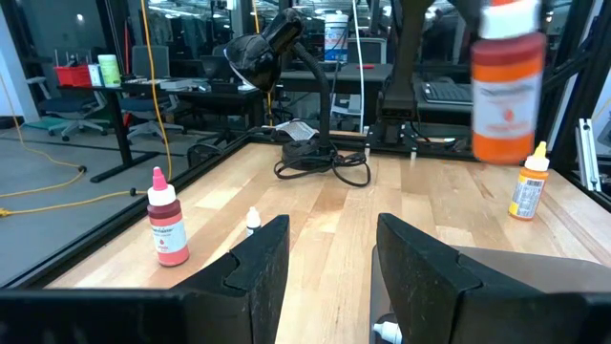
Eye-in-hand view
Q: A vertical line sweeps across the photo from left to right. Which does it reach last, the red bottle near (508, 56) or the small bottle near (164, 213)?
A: the red bottle
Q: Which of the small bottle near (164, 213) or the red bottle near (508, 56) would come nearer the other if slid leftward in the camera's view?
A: the red bottle
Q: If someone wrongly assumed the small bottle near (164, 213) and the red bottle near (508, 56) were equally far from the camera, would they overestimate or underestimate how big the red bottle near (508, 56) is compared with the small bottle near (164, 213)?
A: overestimate
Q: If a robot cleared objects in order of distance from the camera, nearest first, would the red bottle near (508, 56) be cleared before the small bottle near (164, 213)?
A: yes
